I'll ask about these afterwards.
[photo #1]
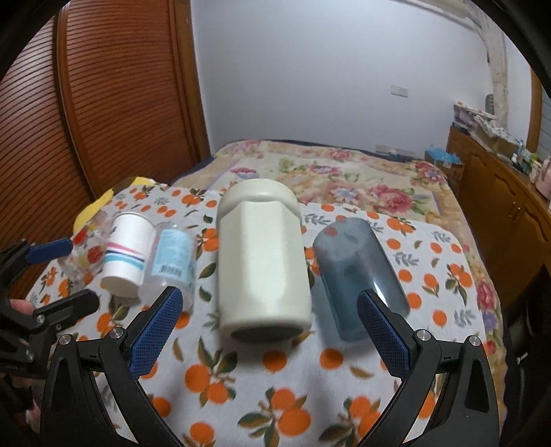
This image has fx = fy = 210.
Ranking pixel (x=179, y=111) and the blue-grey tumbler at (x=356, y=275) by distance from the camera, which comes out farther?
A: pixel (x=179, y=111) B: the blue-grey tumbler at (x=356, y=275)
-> A
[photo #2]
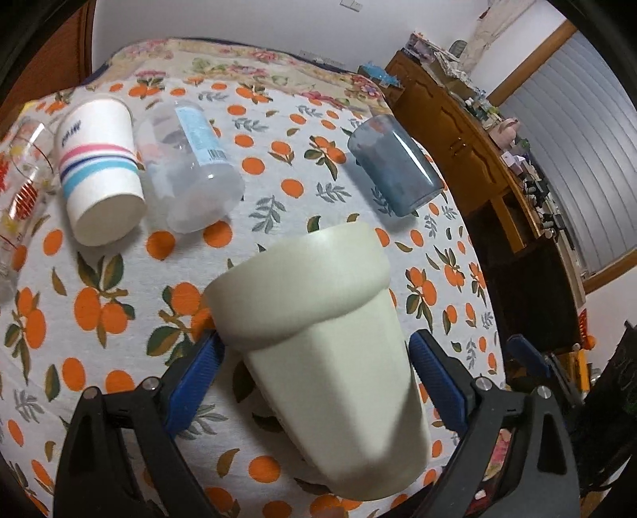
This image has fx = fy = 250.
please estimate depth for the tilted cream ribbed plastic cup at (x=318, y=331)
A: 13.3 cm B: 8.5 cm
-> B
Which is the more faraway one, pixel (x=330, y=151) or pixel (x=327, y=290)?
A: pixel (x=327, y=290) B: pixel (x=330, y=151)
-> B
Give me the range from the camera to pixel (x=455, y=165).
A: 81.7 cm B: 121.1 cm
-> B
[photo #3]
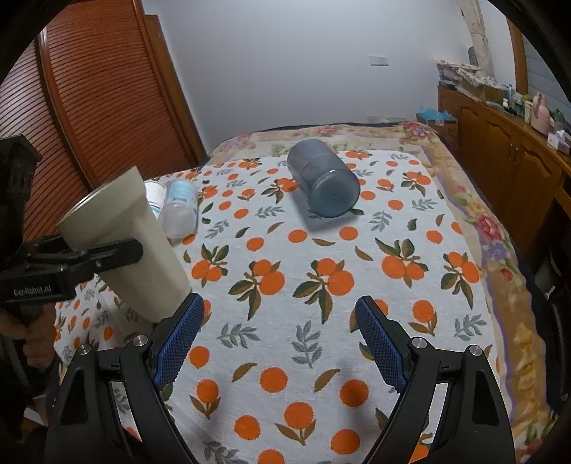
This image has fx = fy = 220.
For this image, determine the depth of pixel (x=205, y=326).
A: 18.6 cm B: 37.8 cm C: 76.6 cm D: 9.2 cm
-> A
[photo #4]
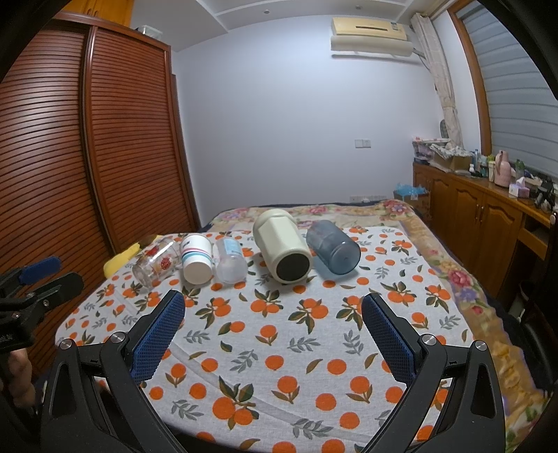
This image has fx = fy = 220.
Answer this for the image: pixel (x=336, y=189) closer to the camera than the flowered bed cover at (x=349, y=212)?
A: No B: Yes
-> A
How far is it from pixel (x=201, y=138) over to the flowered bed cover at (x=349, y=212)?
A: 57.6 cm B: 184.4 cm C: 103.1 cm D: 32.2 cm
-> B
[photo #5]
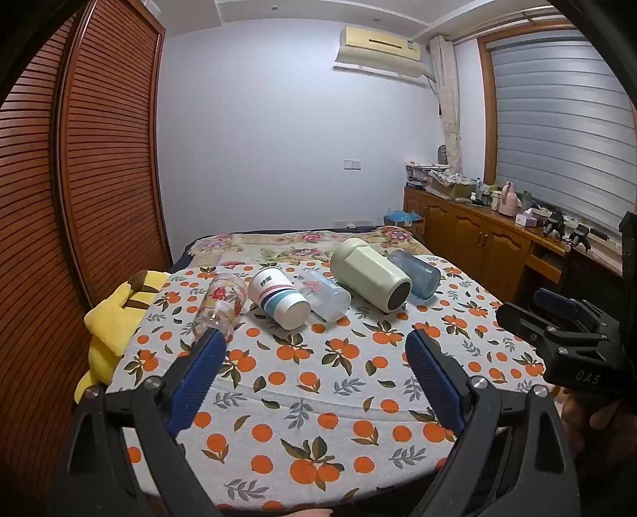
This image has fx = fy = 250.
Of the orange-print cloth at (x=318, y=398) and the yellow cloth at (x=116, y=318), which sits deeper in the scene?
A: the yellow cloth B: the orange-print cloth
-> A
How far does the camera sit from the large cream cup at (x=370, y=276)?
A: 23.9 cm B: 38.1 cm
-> B
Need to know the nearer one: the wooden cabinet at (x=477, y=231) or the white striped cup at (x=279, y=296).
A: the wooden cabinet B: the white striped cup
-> B
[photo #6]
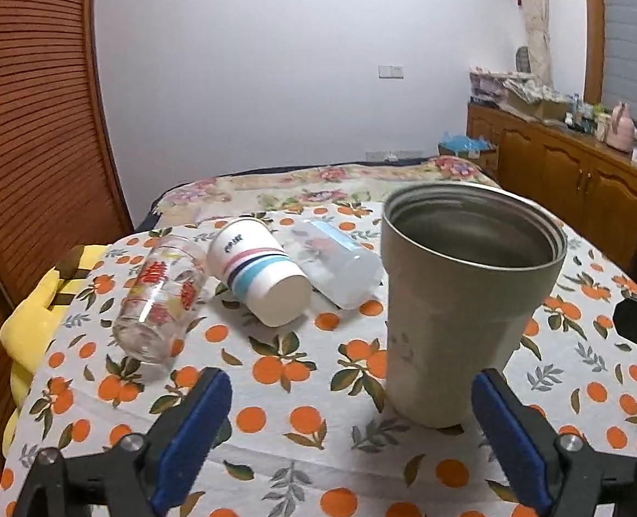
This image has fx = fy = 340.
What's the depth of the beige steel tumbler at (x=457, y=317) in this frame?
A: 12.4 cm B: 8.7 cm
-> A
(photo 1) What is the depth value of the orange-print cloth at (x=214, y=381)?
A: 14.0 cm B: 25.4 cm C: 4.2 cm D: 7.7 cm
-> A
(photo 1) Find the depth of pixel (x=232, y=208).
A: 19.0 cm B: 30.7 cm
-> A
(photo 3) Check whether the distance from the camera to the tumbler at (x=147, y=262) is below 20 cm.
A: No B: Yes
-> B
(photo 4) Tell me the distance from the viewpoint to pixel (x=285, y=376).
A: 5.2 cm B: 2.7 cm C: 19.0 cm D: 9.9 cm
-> C
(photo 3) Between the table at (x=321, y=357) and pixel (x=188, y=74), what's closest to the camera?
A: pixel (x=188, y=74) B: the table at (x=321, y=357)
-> B
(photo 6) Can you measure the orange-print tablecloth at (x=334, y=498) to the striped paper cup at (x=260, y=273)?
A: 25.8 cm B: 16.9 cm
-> B
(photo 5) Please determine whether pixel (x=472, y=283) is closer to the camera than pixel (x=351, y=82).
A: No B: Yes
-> B
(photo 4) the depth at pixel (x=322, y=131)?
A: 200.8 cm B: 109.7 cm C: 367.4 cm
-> A
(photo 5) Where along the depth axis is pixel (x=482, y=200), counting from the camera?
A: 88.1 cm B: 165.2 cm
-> B
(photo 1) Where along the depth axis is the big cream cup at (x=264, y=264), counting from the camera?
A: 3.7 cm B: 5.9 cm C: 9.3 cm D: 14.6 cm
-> D
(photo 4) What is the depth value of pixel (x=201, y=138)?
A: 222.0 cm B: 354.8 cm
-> A
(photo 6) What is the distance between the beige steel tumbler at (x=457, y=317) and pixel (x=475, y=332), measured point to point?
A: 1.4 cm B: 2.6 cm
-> A
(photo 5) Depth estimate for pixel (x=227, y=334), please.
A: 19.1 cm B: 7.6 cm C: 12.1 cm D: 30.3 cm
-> D
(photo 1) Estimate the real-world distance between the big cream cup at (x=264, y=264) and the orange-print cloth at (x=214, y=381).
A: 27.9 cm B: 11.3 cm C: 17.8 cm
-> B
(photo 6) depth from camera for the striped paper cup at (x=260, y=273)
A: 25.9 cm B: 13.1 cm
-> A
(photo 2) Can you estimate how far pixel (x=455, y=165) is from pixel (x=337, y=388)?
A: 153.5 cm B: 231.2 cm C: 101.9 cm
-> A
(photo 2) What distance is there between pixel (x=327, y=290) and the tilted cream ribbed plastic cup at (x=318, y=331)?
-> 1.5 cm
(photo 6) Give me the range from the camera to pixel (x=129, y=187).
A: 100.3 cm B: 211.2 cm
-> B
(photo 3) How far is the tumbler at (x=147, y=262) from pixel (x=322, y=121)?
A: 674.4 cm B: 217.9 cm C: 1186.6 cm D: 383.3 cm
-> B
